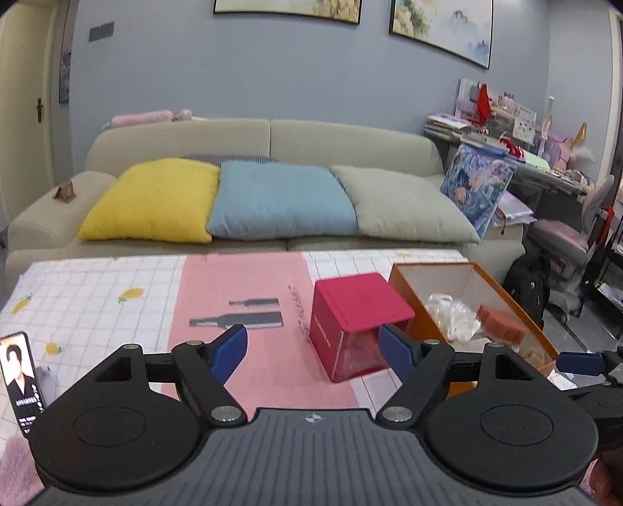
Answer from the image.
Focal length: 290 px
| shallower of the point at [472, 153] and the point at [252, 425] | the point at [252, 425] |
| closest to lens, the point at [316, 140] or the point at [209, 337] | the point at [209, 337] |
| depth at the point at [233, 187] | 78.0 cm |
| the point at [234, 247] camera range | 73.2 cm |
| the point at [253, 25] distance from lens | 108.2 cm |
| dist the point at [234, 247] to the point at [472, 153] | 96.8 cm |
